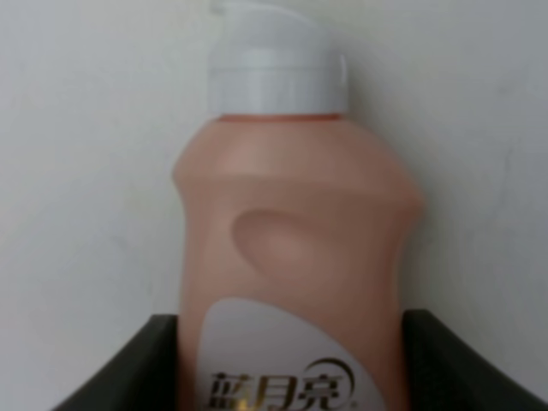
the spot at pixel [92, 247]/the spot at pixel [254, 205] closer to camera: the spot at pixel [254, 205]
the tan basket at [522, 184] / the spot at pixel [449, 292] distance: not in frame
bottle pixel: [291, 232]
